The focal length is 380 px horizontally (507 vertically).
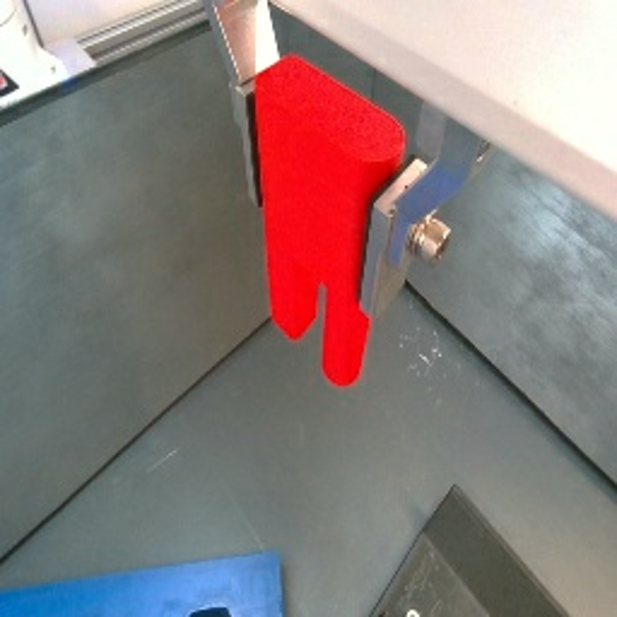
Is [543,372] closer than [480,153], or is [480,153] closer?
[480,153]

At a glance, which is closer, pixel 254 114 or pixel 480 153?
pixel 480 153

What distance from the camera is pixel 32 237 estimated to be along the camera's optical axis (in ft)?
0.921

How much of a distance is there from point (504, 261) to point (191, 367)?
314mm

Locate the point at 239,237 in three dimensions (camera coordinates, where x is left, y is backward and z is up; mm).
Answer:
(60, -368, 52)

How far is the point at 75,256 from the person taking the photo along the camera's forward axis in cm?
29.6

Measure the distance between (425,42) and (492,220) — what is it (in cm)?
35.1

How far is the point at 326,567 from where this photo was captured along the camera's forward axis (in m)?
0.294

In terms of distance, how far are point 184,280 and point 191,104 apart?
119 millimetres

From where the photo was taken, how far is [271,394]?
0.360 meters

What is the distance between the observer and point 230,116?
0.355 m

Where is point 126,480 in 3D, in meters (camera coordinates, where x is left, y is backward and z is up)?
(0.149, -0.317, -0.110)

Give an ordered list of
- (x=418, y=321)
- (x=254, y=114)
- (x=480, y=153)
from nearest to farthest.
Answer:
(x=480, y=153)
(x=254, y=114)
(x=418, y=321)

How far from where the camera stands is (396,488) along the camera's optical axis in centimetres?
32.5

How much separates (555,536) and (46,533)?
1.363 feet

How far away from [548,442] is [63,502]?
0.426m

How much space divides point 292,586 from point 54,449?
20.4cm

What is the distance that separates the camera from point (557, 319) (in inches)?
13.64

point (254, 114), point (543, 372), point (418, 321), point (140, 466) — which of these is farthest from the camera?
point (418, 321)

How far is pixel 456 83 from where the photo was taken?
6.8 centimetres

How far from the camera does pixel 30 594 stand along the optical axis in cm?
23.6

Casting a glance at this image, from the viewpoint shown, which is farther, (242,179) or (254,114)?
(242,179)

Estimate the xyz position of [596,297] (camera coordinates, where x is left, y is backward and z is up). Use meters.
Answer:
(-0.264, -0.333, 0.007)
